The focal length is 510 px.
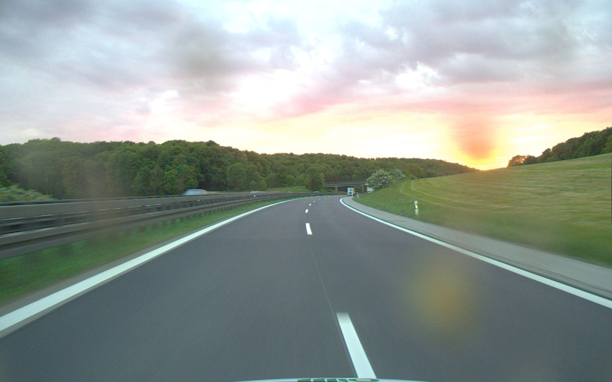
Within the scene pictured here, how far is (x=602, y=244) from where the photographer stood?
12.1 meters

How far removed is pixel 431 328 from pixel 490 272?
15.2 feet

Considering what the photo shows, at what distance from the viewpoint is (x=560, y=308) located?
275 inches

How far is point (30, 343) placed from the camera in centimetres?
497

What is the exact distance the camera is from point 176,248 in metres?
13.1

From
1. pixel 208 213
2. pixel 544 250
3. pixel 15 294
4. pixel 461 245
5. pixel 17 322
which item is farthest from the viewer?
pixel 208 213

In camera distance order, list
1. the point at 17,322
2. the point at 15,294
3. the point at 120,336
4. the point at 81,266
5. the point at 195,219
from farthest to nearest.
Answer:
the point at 195,219 → the point at 81,266 → the point at 15,294 → the point at 17,322 → the point at 120,336

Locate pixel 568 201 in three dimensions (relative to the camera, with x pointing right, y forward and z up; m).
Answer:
(17.80, 35.58, -0.92)

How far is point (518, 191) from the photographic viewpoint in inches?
2002

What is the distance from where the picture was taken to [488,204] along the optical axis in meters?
41.1

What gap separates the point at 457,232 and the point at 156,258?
11884 millimetres

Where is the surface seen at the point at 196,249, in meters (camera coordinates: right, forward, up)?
(-2.95, 13.30, -1.51)

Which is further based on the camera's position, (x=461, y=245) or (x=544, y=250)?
(x=461, y=245)

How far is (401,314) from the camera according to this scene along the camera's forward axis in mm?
6455

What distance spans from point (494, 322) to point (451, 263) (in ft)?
16.5

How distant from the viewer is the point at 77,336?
5.25 meters

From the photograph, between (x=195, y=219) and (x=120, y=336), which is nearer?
(x=120, y=336)

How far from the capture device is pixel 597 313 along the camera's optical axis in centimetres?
666

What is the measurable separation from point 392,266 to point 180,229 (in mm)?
9907

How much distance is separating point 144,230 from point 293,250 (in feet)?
17.4

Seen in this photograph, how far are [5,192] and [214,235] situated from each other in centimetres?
3394

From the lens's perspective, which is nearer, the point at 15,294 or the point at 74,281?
the point at 15,294

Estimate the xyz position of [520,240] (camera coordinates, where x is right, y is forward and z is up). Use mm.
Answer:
(6371, 15697, -1538)
